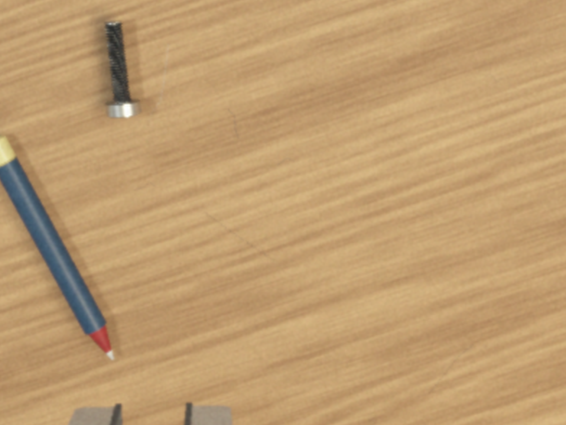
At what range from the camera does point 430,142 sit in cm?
44.6

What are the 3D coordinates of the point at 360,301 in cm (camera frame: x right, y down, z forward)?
(3.6, 4.1, 46.6)

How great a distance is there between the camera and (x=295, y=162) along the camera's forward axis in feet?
1.461

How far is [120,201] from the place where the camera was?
1.464 ft

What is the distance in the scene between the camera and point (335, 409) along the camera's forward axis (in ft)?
1.579

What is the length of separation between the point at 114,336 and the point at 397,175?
15.0cm

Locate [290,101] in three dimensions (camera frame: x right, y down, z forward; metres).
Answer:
(0.003, -0.048, 0.437)

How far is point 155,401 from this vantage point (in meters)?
0.475

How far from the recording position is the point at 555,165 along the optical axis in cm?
45.2

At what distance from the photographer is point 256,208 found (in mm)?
451

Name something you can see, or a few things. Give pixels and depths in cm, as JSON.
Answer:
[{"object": "bolt", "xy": [119, 75], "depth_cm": 41.9}, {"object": "marker", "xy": [48, 240], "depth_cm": 43.8}]

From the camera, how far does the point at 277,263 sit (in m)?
0.459
